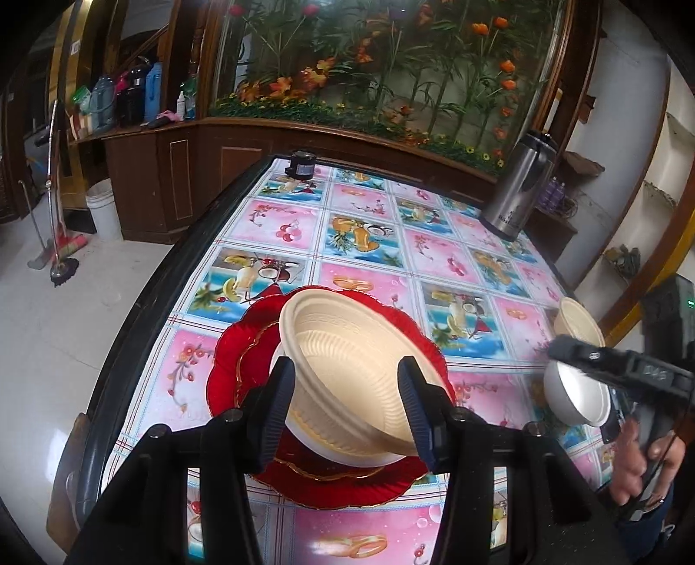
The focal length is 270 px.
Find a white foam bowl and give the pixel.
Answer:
[573, 399]

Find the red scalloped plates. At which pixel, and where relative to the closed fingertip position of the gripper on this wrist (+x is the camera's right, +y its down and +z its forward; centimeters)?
(226, 370), offset (-9.6, 2.7, 6.2)

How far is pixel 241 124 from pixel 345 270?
1.181 metres

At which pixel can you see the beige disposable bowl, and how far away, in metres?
(352,360), 0.195 metres

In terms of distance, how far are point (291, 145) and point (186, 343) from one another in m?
1.229

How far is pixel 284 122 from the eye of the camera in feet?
3.560

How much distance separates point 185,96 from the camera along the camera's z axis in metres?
0.907

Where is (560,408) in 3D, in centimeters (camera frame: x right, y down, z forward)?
(26.8, 14.5, 23.1)

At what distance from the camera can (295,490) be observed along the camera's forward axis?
5.33 inches

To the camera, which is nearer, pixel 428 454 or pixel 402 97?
pixel 428 454

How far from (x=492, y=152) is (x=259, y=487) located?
1717mm

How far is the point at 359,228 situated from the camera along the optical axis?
458 mm

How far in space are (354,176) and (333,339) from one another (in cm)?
55.6

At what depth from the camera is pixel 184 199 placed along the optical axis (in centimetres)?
127.2

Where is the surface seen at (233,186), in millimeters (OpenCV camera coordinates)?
(-232, -218, 482)

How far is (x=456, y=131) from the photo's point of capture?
1.196 m

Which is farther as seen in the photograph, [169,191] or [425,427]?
[169,191]

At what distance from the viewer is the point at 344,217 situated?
474mm

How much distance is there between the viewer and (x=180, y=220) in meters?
1.335
